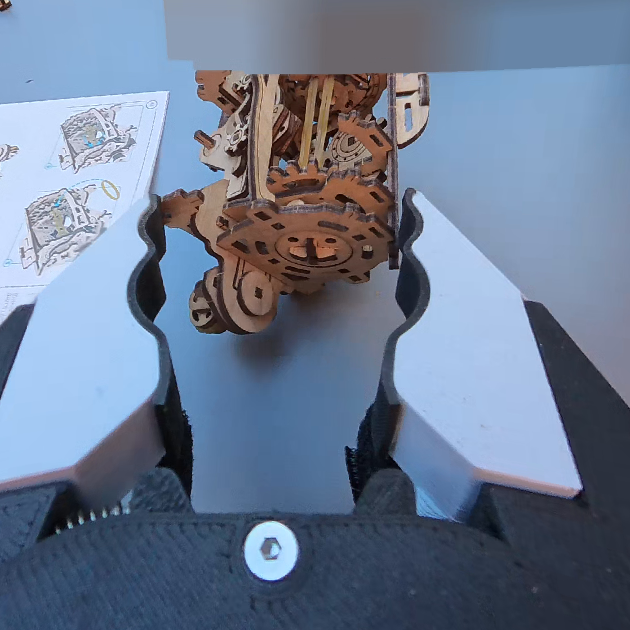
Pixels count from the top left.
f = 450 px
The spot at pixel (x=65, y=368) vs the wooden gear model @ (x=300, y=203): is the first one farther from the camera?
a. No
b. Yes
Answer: a
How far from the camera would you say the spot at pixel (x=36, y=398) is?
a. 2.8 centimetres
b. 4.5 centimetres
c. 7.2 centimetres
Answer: c
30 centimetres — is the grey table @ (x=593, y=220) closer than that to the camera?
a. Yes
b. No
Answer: a
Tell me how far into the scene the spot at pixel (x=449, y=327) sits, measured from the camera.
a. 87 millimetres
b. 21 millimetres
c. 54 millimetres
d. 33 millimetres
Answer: a
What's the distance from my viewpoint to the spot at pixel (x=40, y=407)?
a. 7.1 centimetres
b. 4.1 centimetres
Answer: a
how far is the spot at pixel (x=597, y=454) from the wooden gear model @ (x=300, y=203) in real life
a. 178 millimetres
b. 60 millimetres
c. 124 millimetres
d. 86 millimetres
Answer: d
